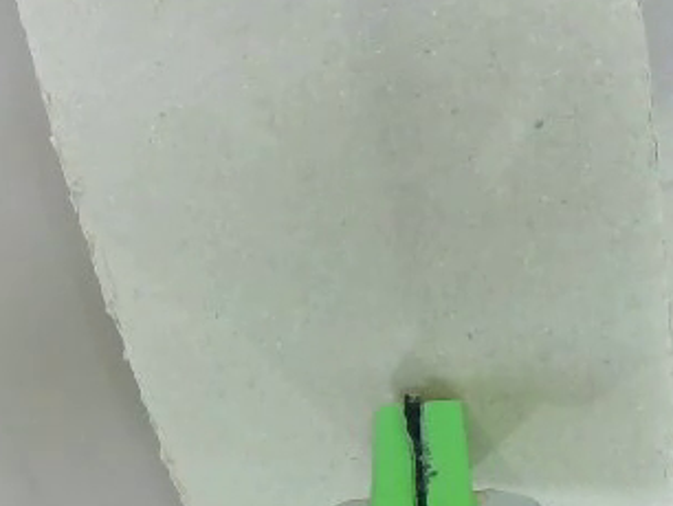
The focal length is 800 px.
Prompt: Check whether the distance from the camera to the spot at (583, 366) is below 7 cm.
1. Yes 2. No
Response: 2

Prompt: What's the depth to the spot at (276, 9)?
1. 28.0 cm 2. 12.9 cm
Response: 2

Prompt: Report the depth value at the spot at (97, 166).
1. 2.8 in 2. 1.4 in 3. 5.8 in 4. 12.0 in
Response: 3

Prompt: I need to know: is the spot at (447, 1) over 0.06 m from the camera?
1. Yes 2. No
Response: 1

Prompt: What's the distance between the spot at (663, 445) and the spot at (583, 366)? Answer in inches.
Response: 1.0 in

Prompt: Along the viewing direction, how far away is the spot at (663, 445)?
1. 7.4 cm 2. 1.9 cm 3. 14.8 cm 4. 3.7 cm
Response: 3

